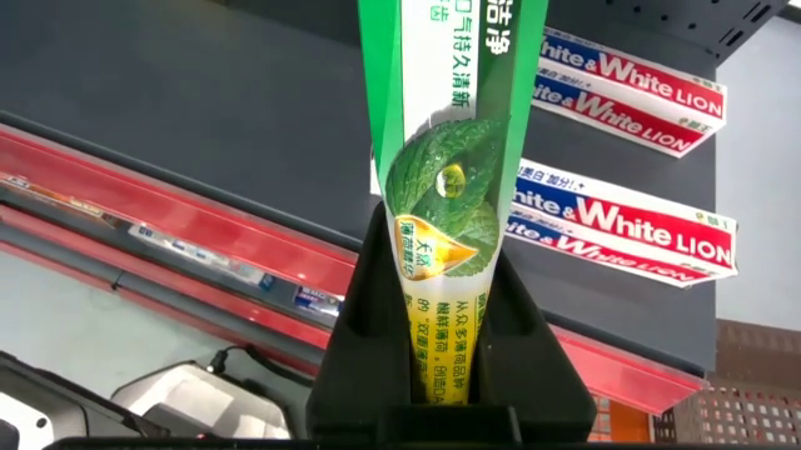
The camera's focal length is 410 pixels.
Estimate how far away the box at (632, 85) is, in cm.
26.5
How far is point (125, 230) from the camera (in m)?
0.654
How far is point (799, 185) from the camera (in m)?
1.300
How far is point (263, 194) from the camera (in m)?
0.275
